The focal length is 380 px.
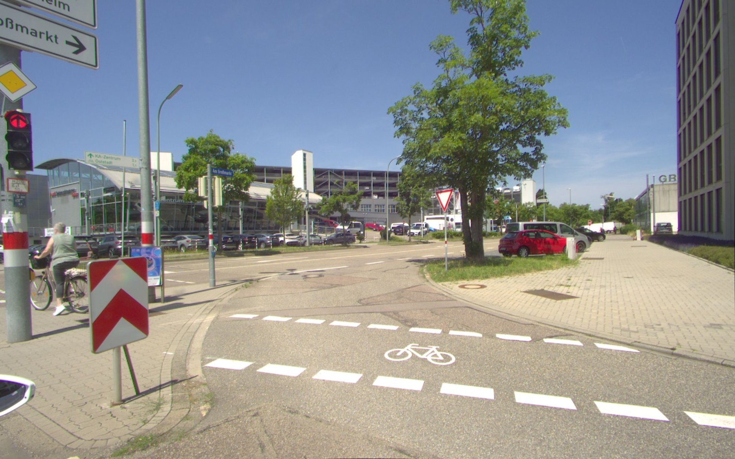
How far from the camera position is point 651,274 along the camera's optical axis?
1166cm

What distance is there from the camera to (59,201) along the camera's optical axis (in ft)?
167

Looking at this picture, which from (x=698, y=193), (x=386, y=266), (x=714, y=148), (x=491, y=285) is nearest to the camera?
(x=491, y=285)

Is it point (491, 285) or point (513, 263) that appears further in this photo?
point (513, 263)

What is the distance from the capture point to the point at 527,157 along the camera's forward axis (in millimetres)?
15873

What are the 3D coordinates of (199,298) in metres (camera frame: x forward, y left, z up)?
(9.14, 4.10, -1.44)

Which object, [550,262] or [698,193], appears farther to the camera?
[698,193]

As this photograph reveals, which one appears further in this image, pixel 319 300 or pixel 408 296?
pixel 408 296

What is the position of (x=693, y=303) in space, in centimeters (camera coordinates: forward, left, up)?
(756, -656, -129)

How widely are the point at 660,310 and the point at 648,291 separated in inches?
83.1

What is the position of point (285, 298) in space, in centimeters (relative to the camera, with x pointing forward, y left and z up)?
(907, 200, -144)

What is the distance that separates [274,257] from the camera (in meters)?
23.2

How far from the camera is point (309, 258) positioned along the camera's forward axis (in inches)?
896

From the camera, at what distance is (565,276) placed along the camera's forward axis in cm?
1183

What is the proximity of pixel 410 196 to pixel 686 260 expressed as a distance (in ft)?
100

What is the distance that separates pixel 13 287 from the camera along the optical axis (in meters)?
11.4

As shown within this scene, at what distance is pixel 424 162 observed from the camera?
59.8ft

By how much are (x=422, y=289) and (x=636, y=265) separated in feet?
30.6

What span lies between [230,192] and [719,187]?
35055 mm

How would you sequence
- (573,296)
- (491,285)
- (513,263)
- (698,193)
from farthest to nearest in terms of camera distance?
(698,193), (513,263), (491,285), (573,296)

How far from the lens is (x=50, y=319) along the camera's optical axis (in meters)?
6.84

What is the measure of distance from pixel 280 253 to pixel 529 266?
19010 millimetres

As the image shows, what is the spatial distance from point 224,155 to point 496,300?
72.0 feet
